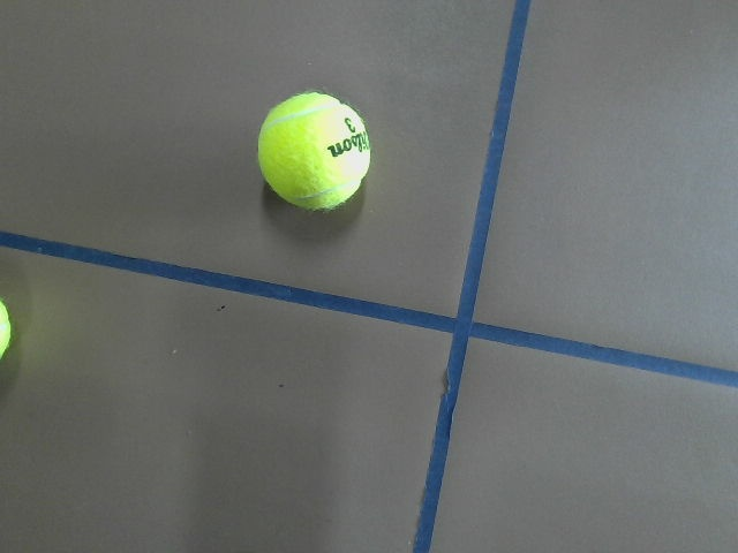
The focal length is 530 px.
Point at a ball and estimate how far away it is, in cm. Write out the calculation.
Pixel: (314, 138)
Edges: (314, 92), (314, 209)
Span in the image = 209 - 92 = 117 px
Actual span ≈ 6.7 cm
Distance from the camera = focal length * actual span / span in the image = 530 * 6.7 / 117 = 30.4 cm
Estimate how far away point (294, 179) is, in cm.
30.4
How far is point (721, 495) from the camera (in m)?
0.34
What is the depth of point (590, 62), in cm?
36.3
